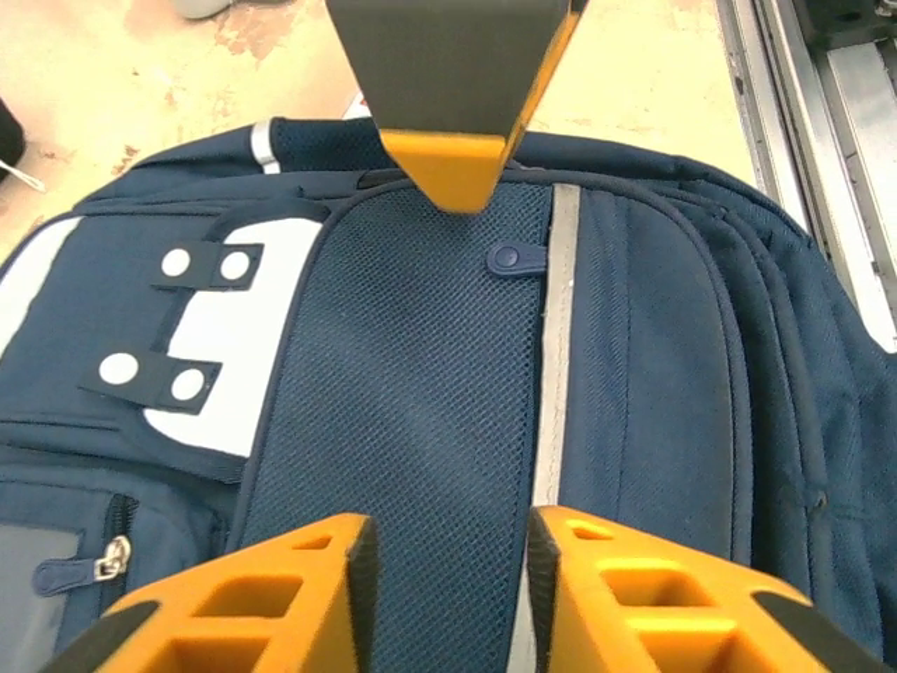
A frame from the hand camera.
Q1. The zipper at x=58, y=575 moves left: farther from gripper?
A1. Yes.

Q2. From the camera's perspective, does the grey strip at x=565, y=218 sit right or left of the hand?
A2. right

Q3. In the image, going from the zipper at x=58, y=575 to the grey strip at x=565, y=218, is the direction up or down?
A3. up

